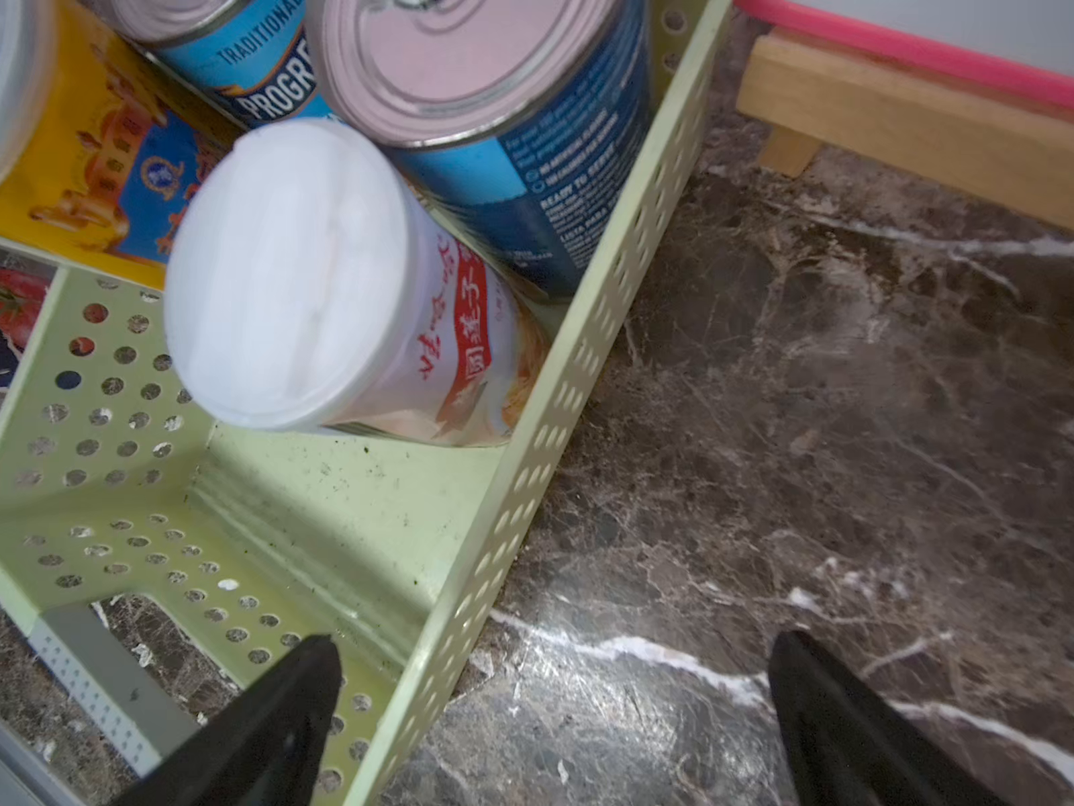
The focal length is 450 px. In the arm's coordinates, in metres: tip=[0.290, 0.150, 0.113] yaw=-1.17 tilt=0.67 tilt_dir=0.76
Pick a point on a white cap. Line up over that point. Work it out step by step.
White cap: at (291, 289)
Going straight down, the gripper lands at: (616, 571)
Offset right in the image ≈ -0.048 m
Offset up in the image ≈ 0.071 m
Image right, in the arm's axes = (cos(yaw), sin(yaw)) = (cos(-1.17), sin(-1.17)) = (0.390, -0.921)
Image up, in the arm's axes = (-sin(yaw), cos(yaw)) = (0.921, 0.390)
Move = offset right × image right + offset up × image up = -0.048 × (0.390, -0.921) + 0.071 × (0.921, 0.390) = (0.047, 0.072) m
Goal = tip + move = (0.290, 0.150) + (0.047, 0.072) = (0.337, 0.222) m
Distance to move = √(0.047² + 0.072²) = 0.086 m
Lined up before the move (within 0.02 m)? 0.086 ≥ 0.02, so no
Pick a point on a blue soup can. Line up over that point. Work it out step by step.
Blue soup can: at (233, 46)
Going straight down, the gripper lands at: (616, 571)
Offset right in the image ≈ -0.095 m
Offset up in the image ≈ 0.154 m
Image right, in the arm's axes = (cos(yaw), sin(yaw)) = (cos(-1.17), sin(-1.17)) = (0.390, -0.921)
Image up, in the arm's axes = (-sin(yaw), cos(yaw)) = (0.921, 0.390)
Move = offset right × image right + offset up × image up = -0.095 × (0.390, -0.921) + 0.154 × (0.921, 0.390) = (0.105, 0.148) m
Goal = tip + move = (0.290, 0.150) + (0.105, 0.148) = (0.395, 0.298) m
Distance to move = √(0.105² + 0.148²) = 0.181 m
Lined up before the move (within 0.02 m)? 0.181 ≥ 0.02, so no
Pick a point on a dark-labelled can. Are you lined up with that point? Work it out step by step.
Dark-labelled can: at (497, 93)
Going straight down, the gripper lands at: (616, 571)
Offset right in the image ≈ -0.008 m
Offset up in the image ≈ 0.114 m
Image right, in the arm's axes = (cos(yaw), sin(yaw)) = (cos(-1.17), sin(-1.17)) = (0.390, -0.921)
Image up, in the arm's axes = (-sin(yaw), cos(yaw)) = (0.921, 0.390)
Move = offset right × image right + offset up × image up = -0.008 × (0.390, -0.921) + 0.114 × (0.921, 0.390) = (0.102, 0.052) m
Goal = tip + move = (0.290, 0.150) + (0.102, 0.052) = (0.392, 0.202) m
Distance to move = √(0.102² + 0.052²) = 0.114 m
Lined up (within 0.02 m)? 0.114 ≥ 0.02, so no
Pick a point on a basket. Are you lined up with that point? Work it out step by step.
Basket: at (278, 535)
Going straight down, the gripper lands at: (616, 571)
Offset right in the image ≈ -0.179 m
Offset up in the image ≈ 0.008 m
Image right, in the arm's axes = (cos(yaw), sin(yaw)) = (cos(-1.17), sin(-1.17)) = (0.390, -0.921)
Image up, in the arm's axes = (-sin(yaw), cos(yaw)) = (0.921, 0.390)
Move = offset right × image right + offset up × image up = -0.179 × (0.390, -0.921) + 0.008 × (0.921, 0.390) = (-0.062, 0.168) m
Goal = tip + move = (0.290, 0.150) + (-0.062, 0.168) = (0.228, 0.318) m
Distance to move = √((-0.062)² + 0.168²) = 0.179 m
Lined up (within 0.02 m)? 0.179 ≥ 0.02, so no
